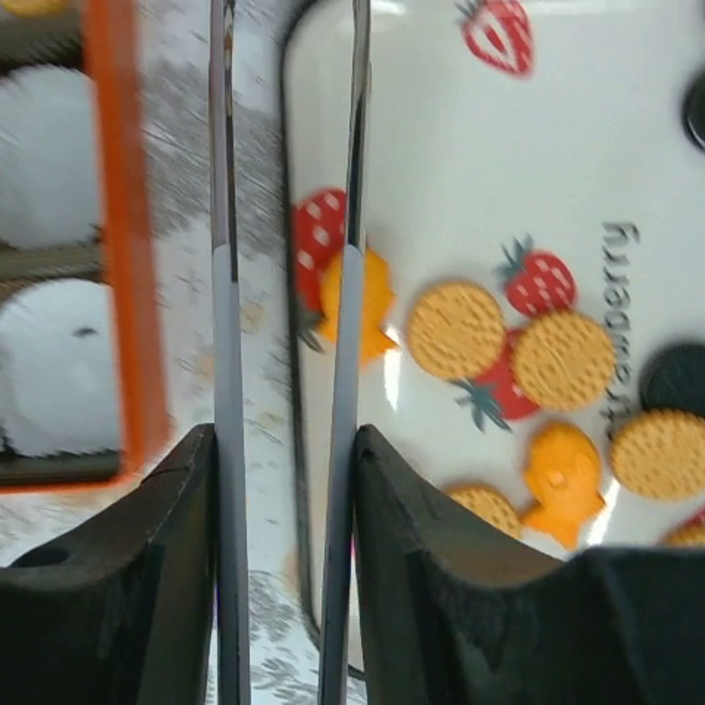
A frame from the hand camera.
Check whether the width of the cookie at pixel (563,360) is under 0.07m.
yes
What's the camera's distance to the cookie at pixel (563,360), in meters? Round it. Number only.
0.31
